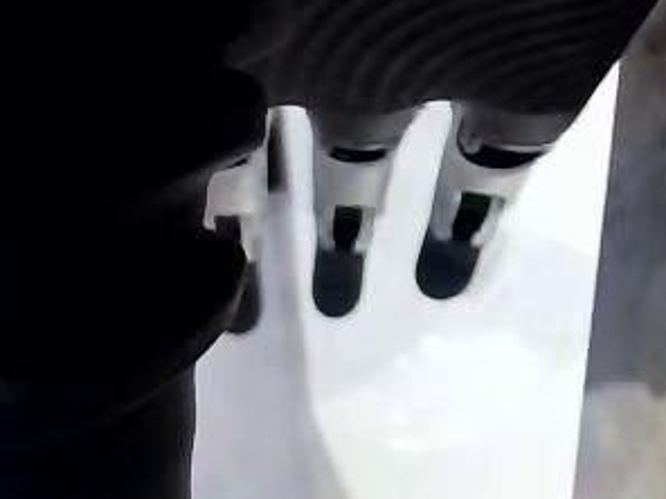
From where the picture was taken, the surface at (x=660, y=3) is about 12.3 cm away.
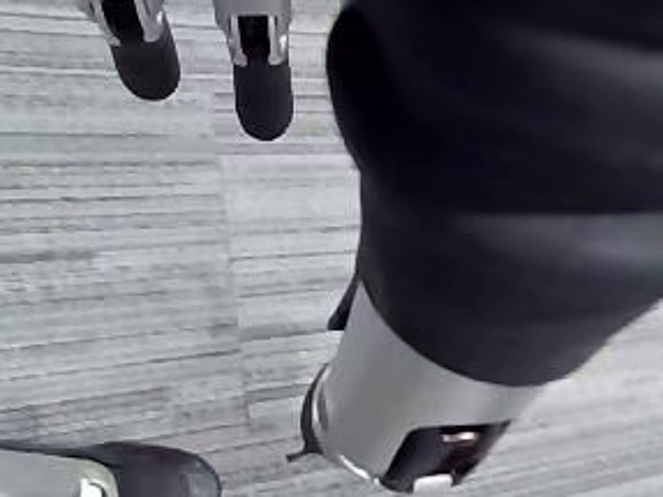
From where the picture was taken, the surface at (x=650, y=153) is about 7.0 cm away.
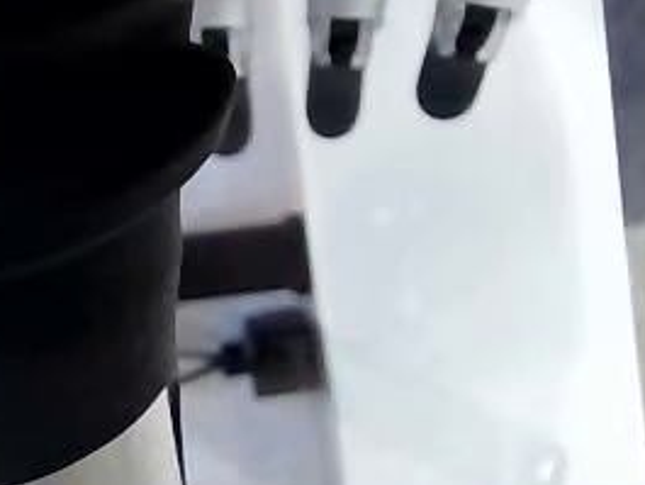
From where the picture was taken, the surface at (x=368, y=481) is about 40.6 cm away.
